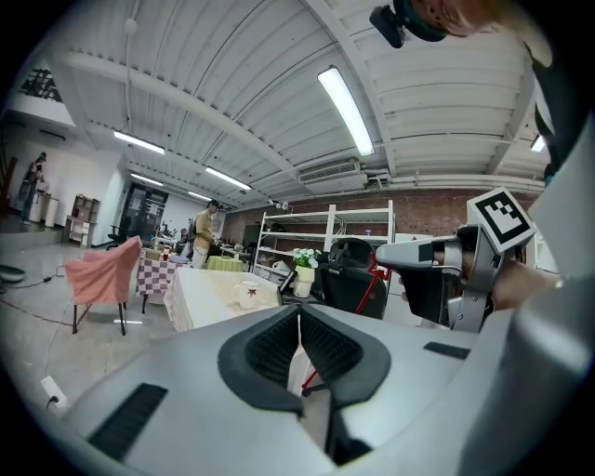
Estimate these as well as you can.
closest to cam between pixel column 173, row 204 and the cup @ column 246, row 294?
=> the cup @ column 246, row 294
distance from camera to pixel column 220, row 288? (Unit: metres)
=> 0.620 metres
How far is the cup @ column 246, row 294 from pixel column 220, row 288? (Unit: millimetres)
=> 246 millimetres
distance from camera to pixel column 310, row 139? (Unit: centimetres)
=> 206.3 centimetres
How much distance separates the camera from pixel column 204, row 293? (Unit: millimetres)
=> 511 millimetres
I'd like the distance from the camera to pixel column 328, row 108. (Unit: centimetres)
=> 142.4 centimetres
